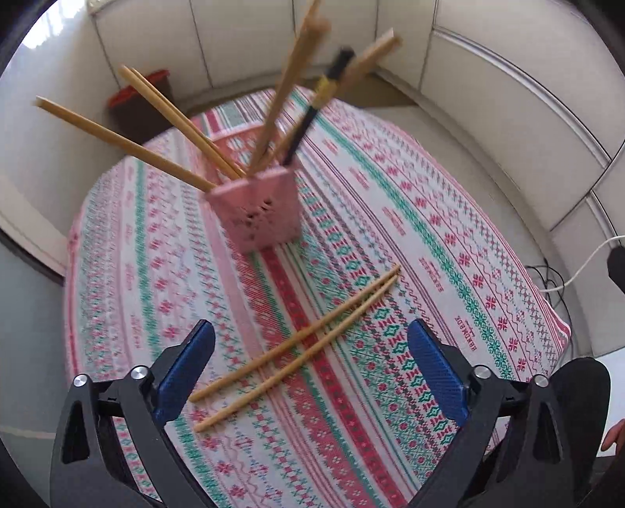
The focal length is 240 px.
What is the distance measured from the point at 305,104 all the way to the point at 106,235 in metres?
0.393

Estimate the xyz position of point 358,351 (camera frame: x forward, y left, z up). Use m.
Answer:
(0.194, -0.040, -0.083)

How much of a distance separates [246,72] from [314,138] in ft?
2.861

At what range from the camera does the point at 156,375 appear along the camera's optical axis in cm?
6.6

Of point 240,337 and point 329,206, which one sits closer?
point 240,337

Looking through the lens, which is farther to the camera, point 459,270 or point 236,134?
point 459,270

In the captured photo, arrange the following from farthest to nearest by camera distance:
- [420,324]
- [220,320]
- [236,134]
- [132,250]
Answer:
[132,250]
[220,320]
[236,134]
[420,324]

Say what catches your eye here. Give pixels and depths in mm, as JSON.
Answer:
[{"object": "pink perforated holder", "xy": [258, 213], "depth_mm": 194}, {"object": "patterned tablecloth", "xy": [450, 251], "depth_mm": 234}]

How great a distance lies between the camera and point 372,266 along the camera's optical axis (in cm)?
23.0

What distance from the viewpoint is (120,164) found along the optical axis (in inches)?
13.24

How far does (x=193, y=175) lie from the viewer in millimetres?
137

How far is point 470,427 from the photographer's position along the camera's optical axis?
42 mm

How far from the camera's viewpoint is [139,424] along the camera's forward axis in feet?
0.135

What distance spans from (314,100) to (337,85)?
1.7 cm

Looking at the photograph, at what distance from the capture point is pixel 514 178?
522mm

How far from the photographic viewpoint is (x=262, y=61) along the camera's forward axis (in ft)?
2.639

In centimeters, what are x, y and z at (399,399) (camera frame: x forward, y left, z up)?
(17.1, -7.5, -12.5)

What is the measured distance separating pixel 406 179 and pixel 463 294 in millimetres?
158
